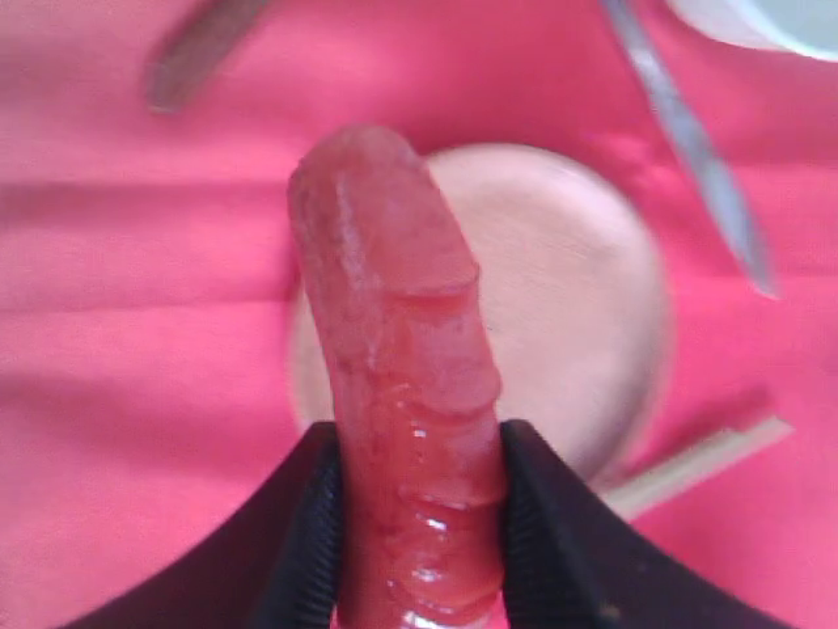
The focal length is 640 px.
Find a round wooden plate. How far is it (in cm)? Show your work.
Pixel: (575, 302)
Edge pixels: (526, 146), (612, 458)
Span in pixels = √((612 - 526)² + (458 - 146)²) = 324 px
Actual span ≈ 12.7 cm
Depth = focal length × actual span / span in pixels = 640 × 12.7 / 324 = 25.1 cm
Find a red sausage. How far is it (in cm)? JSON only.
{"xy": [392, 329], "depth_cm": 9.8}
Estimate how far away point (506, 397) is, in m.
0.251
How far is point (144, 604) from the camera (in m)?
0.062
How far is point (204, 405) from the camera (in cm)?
21.7
